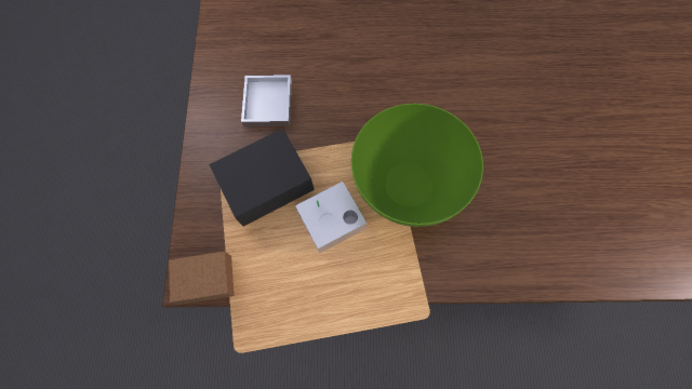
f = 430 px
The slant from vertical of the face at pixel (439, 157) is 40 deg.
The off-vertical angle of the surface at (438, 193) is 45 deg.
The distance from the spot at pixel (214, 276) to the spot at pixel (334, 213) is 269 mm.
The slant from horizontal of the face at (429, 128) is 64 deg.
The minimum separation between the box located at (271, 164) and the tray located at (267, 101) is 43 mm.
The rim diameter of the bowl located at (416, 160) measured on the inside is 251 mm.
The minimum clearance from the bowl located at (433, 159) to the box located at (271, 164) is 93 mm.
